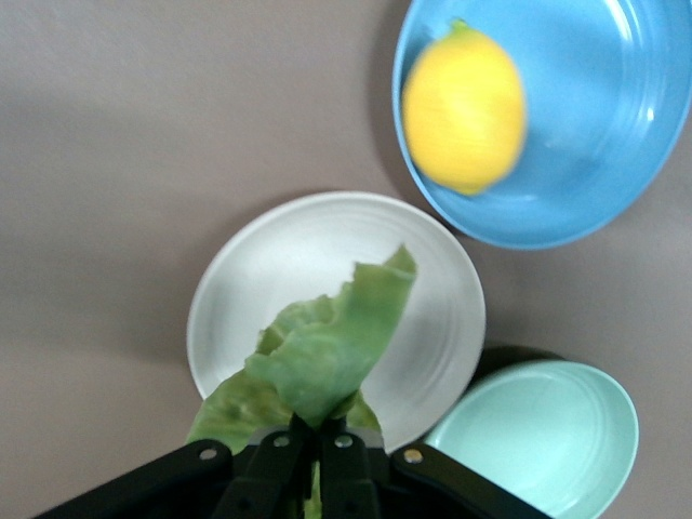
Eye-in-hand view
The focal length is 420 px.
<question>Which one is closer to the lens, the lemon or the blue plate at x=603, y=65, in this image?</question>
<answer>The lemon is the nearer one.</answer>
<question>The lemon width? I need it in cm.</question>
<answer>Something like 7.0 cm.</answer>
